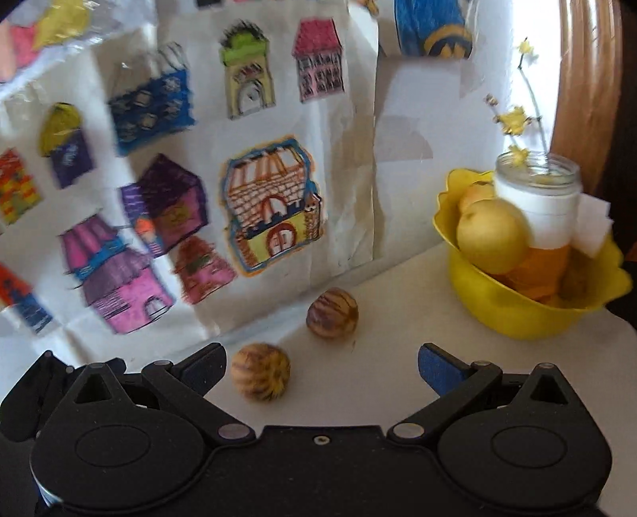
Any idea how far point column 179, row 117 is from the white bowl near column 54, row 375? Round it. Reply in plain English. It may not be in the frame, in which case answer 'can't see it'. can't see it
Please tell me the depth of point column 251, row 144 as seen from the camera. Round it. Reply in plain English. Maybe 19 centimeters.
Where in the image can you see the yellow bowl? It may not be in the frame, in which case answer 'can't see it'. column 517, row 318
